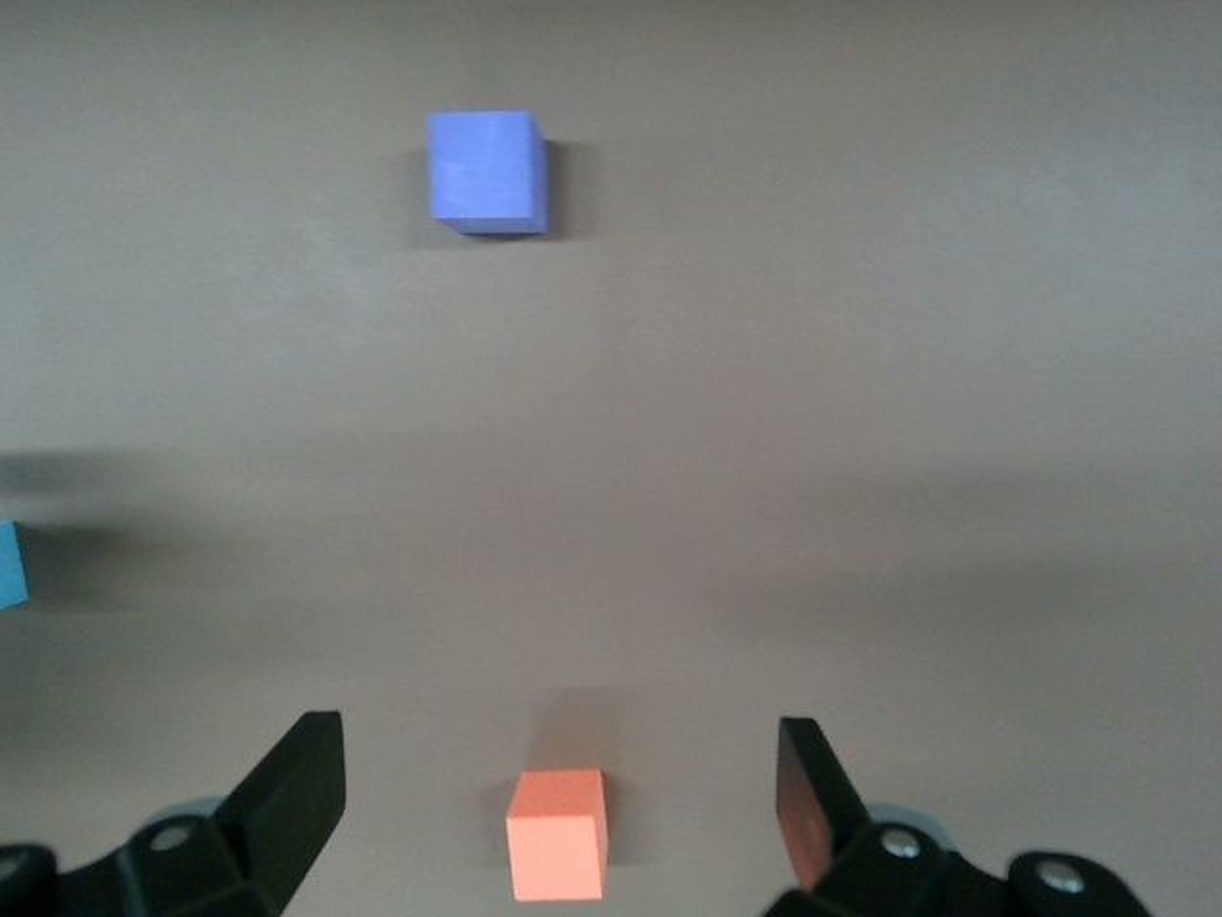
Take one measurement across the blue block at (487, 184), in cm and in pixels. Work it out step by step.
Actual size ≈ 7.0 cm
Edges: (487, 111), (487, 234)
Apparent size = 234 − 111 = 123 px
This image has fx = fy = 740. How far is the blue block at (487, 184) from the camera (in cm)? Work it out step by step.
Distance from the camera = focal length × actual size ÷ apparent size = 740 × 7.0 ÷ 123 = 42.1 cm
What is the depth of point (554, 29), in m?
0.469
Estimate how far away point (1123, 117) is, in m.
0.460
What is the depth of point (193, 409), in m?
0.520
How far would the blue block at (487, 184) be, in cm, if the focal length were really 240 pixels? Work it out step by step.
Distance from the camera = focal length × actual size ÷ apparent size = 240 × 7.0 ÷ 123 = 13.7 cm
